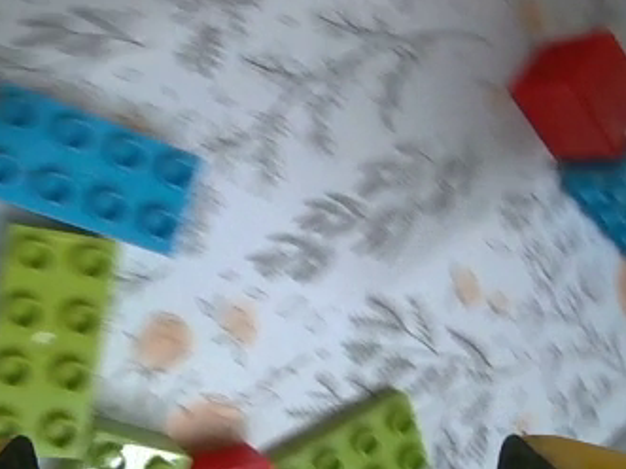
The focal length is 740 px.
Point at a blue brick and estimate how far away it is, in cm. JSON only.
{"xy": [48, 157], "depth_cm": 20.6}
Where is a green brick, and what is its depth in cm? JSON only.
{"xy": [362, 454], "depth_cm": 25.8}
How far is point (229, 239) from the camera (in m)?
0.250
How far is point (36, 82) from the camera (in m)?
0.223
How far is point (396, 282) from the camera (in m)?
0.279
